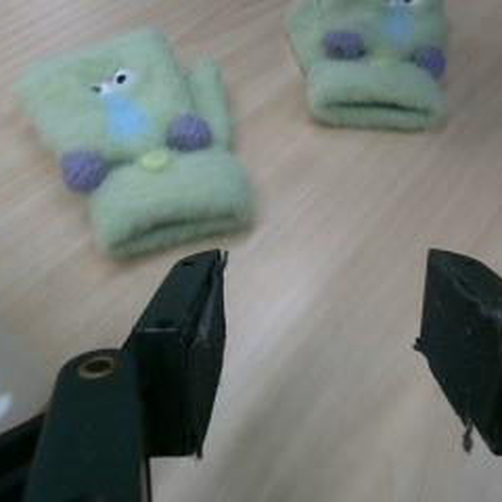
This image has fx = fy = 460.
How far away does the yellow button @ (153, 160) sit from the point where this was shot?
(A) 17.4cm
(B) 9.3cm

A

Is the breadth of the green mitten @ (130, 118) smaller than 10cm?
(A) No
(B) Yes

B

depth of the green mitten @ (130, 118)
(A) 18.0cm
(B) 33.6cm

A

